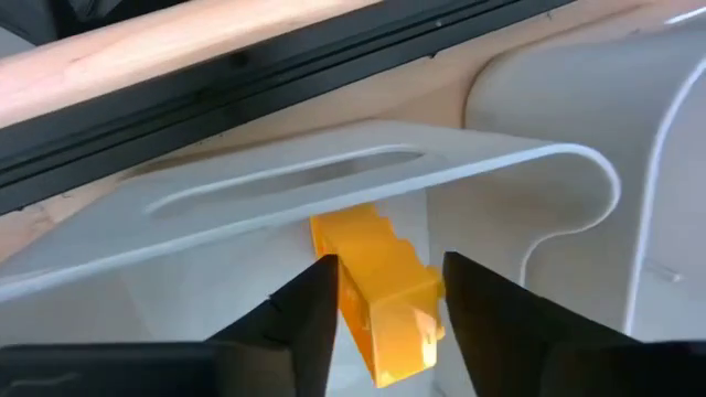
<question>In which direction and by how much should the end effector translate sideways to align with the yellow block @ 375,280?</question>
<answer>0.2in to the left</answer>
<question>Camera-to-yellow block @ 375,280 range?</question>
<answer>3.8in</answer>
